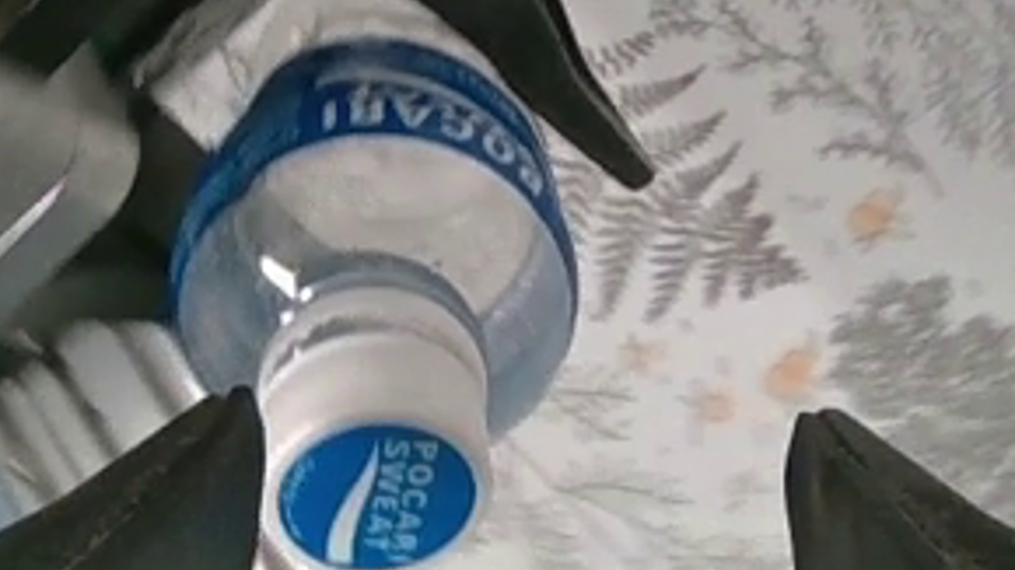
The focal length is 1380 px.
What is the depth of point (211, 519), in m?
0.125
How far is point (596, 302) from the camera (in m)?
0.477
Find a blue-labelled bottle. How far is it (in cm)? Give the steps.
Location: (372, 250)
Endpoints: (191, 209), (559, 364)
Span in the image = sqrt((559 - 191)^2 + (364 - 209)^2) = 399 px
Real span ≈ 6.2 cm
Depth = focal length * real span / span in the image = 1380 * 6.2 / 399 = 21.4 cm
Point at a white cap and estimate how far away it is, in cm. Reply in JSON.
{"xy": [372, 379], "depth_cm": 17.0}
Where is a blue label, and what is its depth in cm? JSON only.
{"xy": [372, 501], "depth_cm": 17.0}
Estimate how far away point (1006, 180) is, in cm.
44.5
